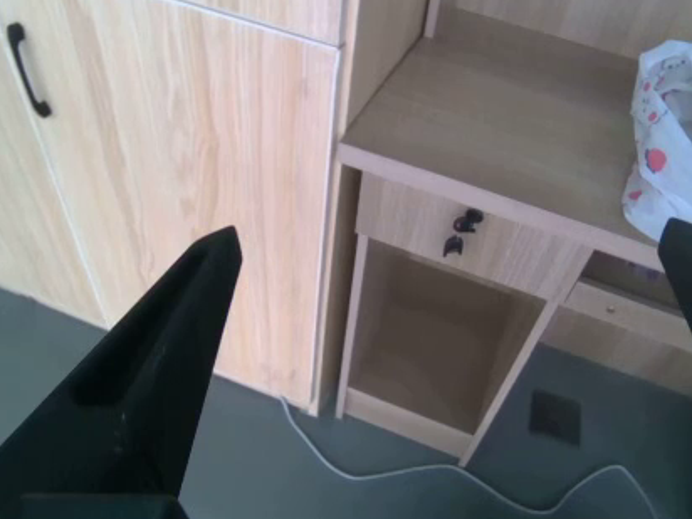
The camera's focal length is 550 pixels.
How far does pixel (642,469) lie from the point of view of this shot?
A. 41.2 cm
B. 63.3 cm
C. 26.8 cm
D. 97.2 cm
D.

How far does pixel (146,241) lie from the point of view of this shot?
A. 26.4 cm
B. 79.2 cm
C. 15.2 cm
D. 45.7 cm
B.

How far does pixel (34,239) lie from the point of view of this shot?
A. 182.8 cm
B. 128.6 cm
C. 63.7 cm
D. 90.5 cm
D.

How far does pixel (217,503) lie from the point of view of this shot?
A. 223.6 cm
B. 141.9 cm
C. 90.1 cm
C.

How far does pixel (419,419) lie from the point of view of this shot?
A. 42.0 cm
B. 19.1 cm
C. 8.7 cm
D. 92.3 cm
D.

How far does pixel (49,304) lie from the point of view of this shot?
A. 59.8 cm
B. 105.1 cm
B.

